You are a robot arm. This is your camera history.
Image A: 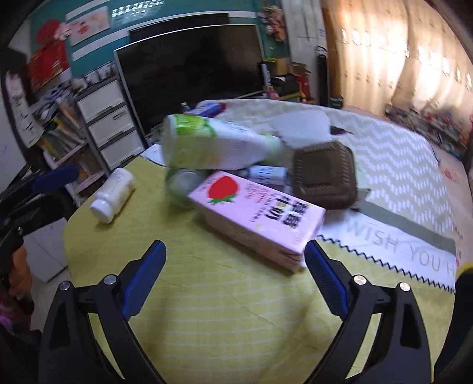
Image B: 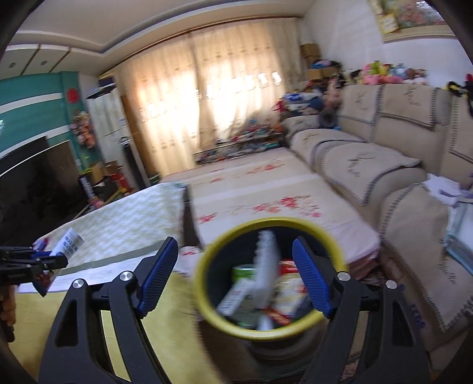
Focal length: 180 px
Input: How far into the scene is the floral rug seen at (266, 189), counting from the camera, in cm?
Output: 148.5 centimetres
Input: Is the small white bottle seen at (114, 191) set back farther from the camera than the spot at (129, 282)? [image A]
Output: yes
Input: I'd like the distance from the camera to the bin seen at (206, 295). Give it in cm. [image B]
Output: 23.8 centimetres
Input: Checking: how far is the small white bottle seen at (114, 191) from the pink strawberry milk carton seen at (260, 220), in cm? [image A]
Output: 21.9 centimetres
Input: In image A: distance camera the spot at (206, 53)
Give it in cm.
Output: 130.1 centimetres
